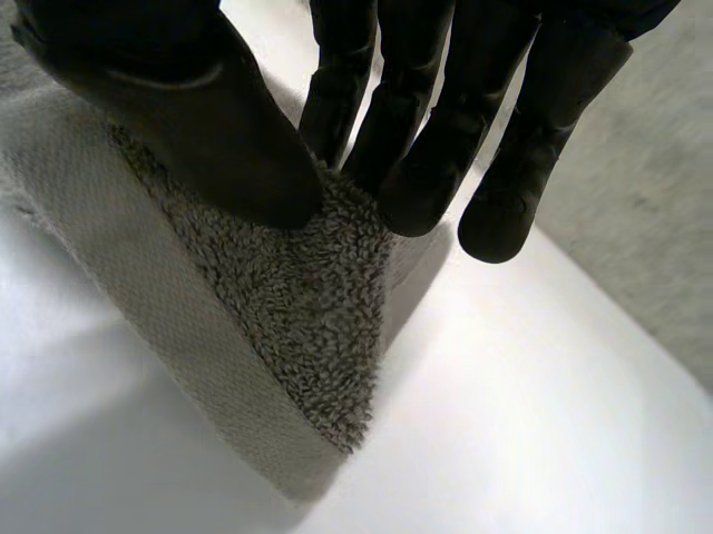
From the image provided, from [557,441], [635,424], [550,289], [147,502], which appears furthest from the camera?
[550,289]

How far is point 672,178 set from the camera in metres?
0.510

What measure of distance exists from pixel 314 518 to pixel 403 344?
0.110m

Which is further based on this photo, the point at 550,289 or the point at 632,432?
the point at 550,289

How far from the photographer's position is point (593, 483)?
0.840 feet

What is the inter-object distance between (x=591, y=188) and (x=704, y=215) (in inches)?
4.84

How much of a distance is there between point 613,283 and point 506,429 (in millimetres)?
420

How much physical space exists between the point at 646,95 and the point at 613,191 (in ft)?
0.376

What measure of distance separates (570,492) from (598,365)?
17.3 centimetres

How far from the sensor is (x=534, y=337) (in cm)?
34.0

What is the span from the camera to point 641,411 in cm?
36.6

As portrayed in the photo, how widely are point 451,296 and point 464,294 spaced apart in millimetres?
18

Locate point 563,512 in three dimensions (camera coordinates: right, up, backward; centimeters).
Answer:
(10.9, -12.9, -22.4)

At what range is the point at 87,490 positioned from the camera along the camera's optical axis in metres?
0.124

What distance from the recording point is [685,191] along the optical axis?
1.661 feet

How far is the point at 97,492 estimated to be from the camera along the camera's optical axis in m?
0.125

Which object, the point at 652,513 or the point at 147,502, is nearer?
the point at 147,502

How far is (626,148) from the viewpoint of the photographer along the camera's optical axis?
1.727ft

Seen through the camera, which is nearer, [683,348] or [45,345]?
[45,345]

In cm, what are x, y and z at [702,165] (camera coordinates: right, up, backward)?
(39.7, 11.1, -49.3)

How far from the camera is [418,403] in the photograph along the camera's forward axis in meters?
0.218

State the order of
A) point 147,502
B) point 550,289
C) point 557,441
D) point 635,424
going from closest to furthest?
point 147,502 → point 557,441 → point 635,424 → point 550,289

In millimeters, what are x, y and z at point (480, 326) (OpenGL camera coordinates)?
(89, -44, -304)
